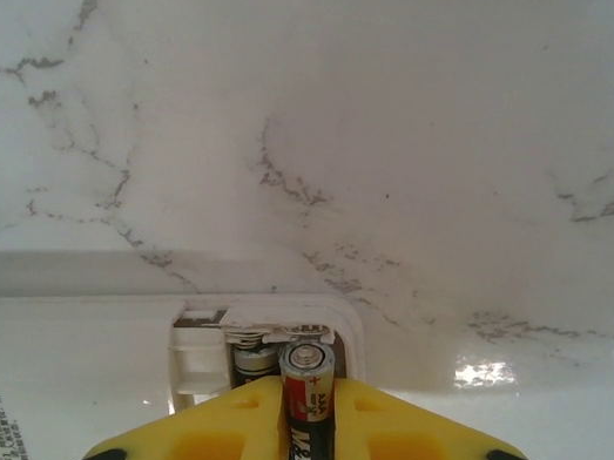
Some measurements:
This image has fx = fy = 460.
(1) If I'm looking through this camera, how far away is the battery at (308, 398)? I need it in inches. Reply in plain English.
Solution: Looking through the camera, the battery at (308, 398) is about 3.2 in away.
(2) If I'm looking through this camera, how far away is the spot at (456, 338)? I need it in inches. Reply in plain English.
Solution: Looking through the camera, the spot at (456, 338) is about 3.7 in away.
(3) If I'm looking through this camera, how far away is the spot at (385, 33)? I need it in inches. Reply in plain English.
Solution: Looking through the camera, the spot at (385, 33) is about 3.1 in away.
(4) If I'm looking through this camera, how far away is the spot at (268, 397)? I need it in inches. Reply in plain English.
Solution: Looking through the camera, the spot at (268, 397) is about 3.2 in away.
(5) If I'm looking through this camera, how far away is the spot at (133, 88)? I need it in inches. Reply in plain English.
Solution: Looking through the camera, the spot at (133, 88) is about 3.5 in away.
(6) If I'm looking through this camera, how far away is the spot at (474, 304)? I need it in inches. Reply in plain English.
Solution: Looking through the camera, the spot at (474, 304) is about 3.6 in away.
